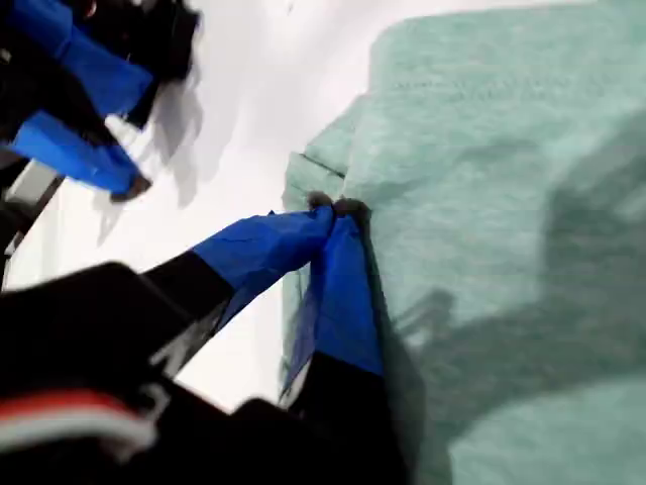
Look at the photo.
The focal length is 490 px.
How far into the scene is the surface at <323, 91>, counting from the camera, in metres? 0.203
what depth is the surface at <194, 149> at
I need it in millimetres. 265
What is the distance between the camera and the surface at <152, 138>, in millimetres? 302
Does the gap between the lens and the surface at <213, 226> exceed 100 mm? Yes
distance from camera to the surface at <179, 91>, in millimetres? 289
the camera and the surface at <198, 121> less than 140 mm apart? No
